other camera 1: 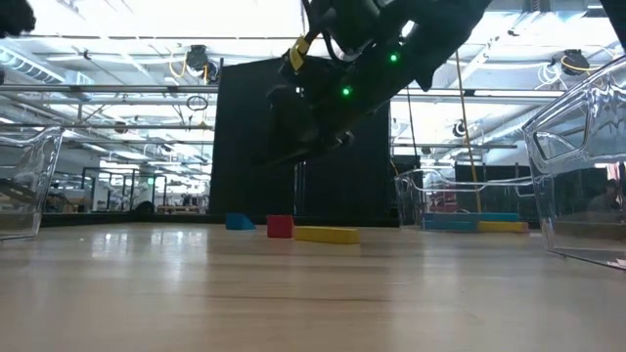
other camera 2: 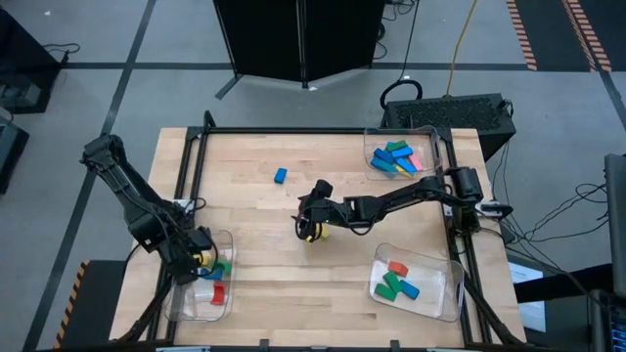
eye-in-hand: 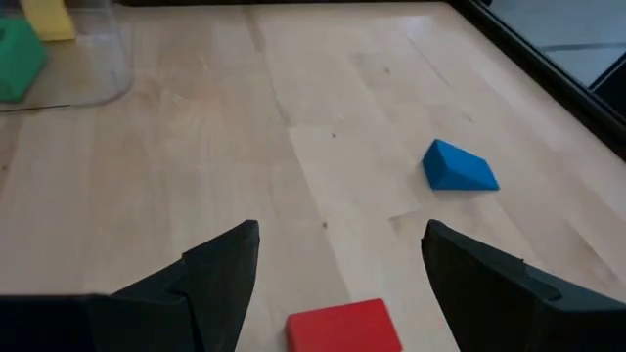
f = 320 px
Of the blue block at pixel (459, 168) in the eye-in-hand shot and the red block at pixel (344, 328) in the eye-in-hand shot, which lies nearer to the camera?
The red block is closest.
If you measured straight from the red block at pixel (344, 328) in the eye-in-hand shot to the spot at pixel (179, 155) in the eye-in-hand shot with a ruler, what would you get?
roughly 16.3 cm
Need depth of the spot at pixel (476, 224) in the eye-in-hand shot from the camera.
Roughly 22.9 cm from the viewpoint.
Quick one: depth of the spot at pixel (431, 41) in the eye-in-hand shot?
Somewhere near 38.4 cm.
